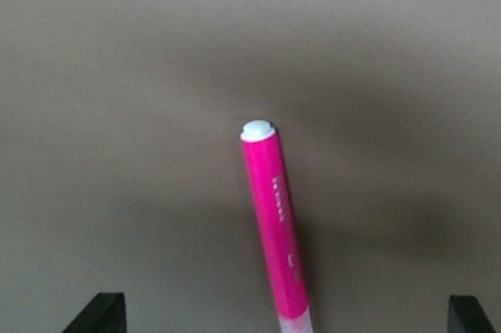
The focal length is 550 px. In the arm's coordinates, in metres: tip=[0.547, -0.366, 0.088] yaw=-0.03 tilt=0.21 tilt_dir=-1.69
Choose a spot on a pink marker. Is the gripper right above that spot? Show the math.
Pink marker: pixel (260, 144)
Going straight down, the gripper lands at: (304, 177)
Error right in the picture ≈ -0.019 m
Error up in the picture ≈ 0.019 m
Picture right, in the arm's axes = (cos(yaw), sin(yaw)) = (cos(-0.03), sin(-0.03)) = (1.000, -0.030)
Picture up, in the arm's axes = (-sin(yaw), cos(yaw)) = (0.030, 1.000)
Move = error right × picture right + error up × picture up = -0.019 × (1.000, -0.030) + 0.019 × (0.030, 1.000) = (-0.018, 0.020) m
Goal = tip + move = (0.547, -0.366) + (-0.018, 0.020) = (0.529, -0.346) m
Length of the move = √((-0.018)² + 0.020²) = 0.027 m
Lined up (within 0.02 m)? 0.027 ≥ 0.02, so no
